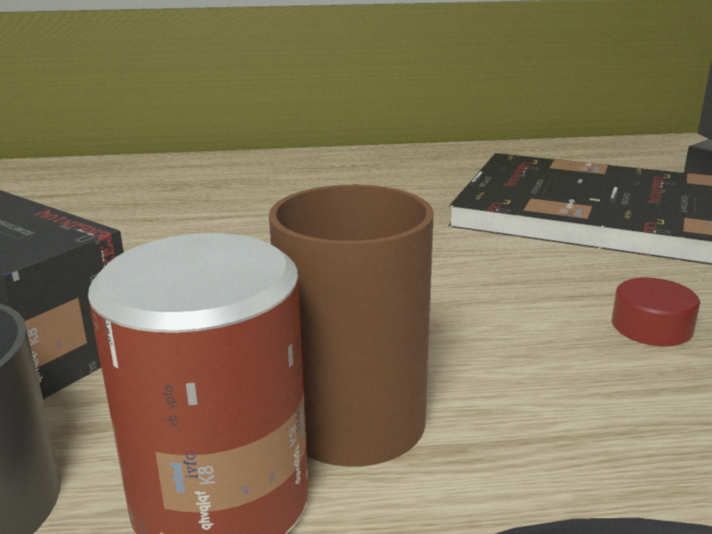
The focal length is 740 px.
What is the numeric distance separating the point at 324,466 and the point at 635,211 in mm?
352

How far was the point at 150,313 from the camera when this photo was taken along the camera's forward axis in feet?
0.779

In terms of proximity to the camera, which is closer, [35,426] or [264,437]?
[264,437]

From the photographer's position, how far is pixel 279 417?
268mm

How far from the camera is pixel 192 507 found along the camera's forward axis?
10.48 inches

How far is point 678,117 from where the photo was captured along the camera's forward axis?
844mm

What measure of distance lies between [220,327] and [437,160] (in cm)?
54.3

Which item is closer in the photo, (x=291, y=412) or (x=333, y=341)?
(x=291, y=412)

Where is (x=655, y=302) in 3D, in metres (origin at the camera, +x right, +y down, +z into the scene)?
(0.172, 0.020, 0.424)

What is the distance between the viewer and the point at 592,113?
832 millimetres

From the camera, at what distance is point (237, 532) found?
10.81 inches

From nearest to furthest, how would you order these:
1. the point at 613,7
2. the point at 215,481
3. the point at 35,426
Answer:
the point at 215,481 → the point at 35,426 → the point at 613,7

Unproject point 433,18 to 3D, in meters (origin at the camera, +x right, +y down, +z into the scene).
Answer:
(0.081, -0.259, 0.771)

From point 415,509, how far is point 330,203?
142 millimetres

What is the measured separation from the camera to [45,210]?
42.3 centimetres

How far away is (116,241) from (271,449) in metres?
0.178

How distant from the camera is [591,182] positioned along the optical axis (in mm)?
630

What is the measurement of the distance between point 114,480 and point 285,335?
127 mm

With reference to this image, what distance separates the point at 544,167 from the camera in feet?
2.187

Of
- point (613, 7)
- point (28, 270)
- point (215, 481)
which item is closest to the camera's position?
point (215, 481)

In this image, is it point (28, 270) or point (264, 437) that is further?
point (28, 270)

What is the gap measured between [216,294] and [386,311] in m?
0.081

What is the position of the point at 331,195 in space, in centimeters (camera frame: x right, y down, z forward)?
(-1.2, -3.4, 34.8)
